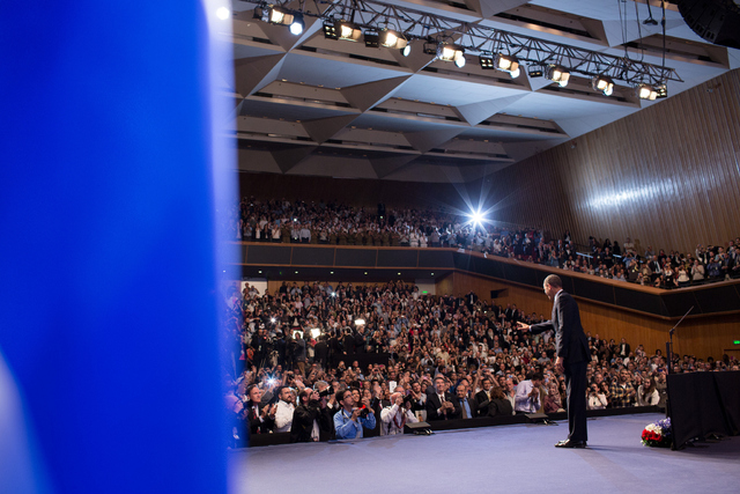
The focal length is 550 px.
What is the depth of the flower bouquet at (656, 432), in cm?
420.3
